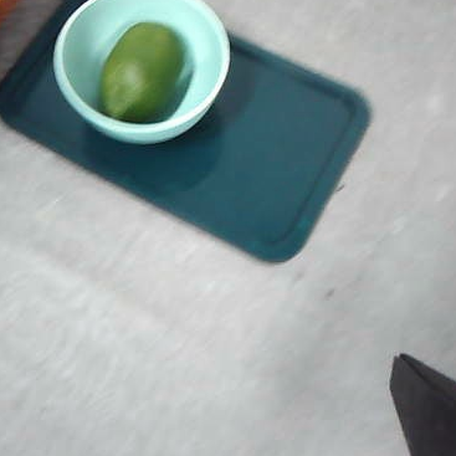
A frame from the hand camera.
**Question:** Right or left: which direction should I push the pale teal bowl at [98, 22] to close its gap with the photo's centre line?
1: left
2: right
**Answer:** 2

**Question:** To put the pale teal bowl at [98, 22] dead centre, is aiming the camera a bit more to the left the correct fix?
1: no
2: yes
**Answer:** 2

